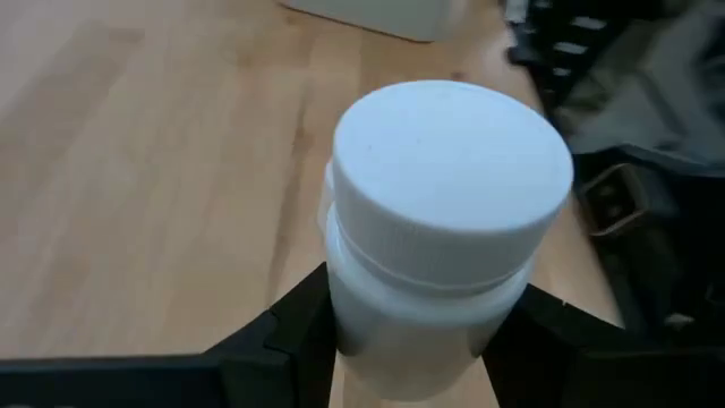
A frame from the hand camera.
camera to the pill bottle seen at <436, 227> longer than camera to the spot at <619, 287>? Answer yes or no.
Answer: No.
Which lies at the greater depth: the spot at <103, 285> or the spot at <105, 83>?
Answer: The spot at <105, 83>.
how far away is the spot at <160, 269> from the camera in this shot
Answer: 0.202 meters.
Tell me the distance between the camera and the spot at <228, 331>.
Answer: 0.192 meters.
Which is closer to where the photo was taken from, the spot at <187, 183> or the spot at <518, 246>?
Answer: The spot at <518, 246>.
